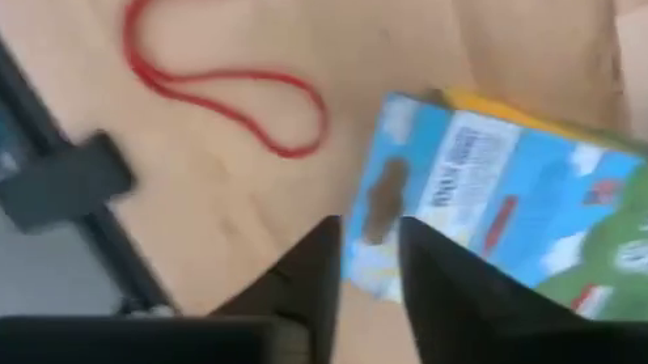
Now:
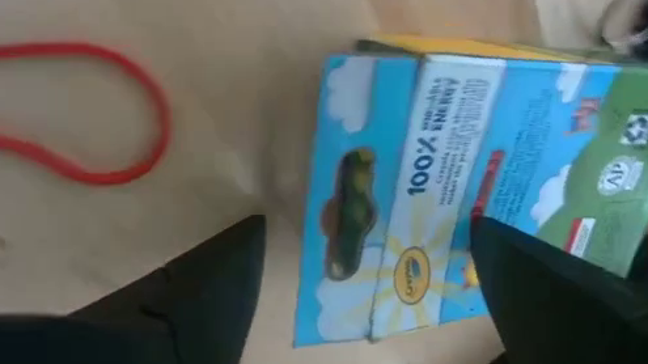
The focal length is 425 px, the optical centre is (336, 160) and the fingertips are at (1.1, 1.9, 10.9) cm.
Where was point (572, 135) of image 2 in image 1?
[588, 206]
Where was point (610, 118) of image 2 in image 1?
[631, 203]
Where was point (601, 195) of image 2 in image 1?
[618, 270]
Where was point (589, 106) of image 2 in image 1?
[608, 186]
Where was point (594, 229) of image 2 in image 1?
[611, 299]
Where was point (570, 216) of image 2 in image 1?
[582, 278]
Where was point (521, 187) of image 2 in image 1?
[534, 235]
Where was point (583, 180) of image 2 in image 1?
[598, 249]
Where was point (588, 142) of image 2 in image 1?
[605, 217]
